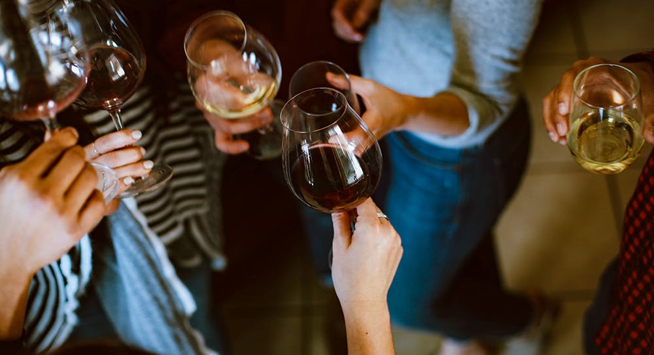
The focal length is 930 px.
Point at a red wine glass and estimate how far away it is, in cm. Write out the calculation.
Location: (327, 152)
Endpoints: (307, 90), (350, 209)
Size in the image = sqrt((350 - 307)^2 + (209 - 90)^2) = 127 px
Real size ≈ 10.7 cm
Depth = focal length * real size / size in the image = 930 * 10.7 / 127 = 78.4 cm
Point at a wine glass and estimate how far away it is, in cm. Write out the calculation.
Location: (235, 75)
Endpoints: (203, 15), (276, 156)
Size in the image = sqrt((276 - 203)^2 + (156 - 15)^2) = 159 px
Real size ≈ 15.4 cm
Depth = focal length * real size / size in the image = 930 * 15.4 / 159 = 90.1 cm
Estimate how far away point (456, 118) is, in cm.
96.1
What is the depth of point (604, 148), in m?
0.83
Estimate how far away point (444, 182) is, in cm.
106.7
